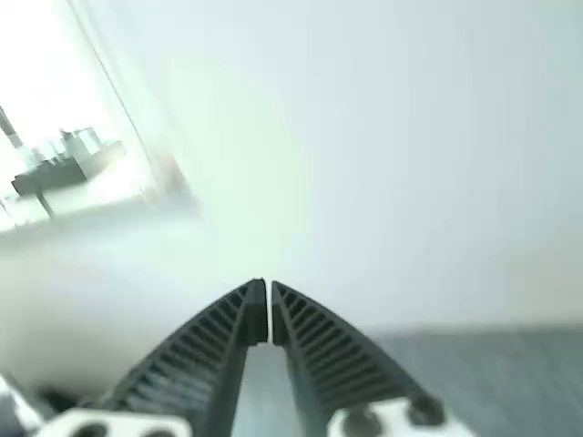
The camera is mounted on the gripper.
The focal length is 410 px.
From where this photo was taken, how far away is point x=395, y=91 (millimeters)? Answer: 395 mm
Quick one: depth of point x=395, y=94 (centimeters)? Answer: 39.6 cm
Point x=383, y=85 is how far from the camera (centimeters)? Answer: 39.5 cm
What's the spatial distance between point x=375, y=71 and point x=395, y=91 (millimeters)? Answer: 27 mm
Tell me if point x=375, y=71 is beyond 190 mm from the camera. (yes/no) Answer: Yes
